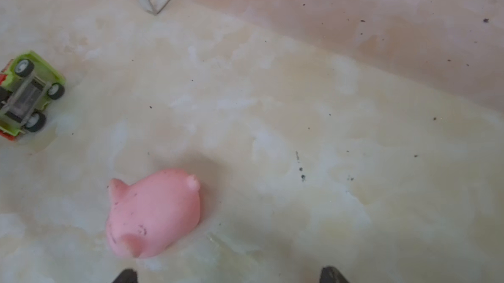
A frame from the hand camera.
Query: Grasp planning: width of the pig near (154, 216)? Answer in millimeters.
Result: 42 millimetres
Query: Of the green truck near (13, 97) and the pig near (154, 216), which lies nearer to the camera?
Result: the pig
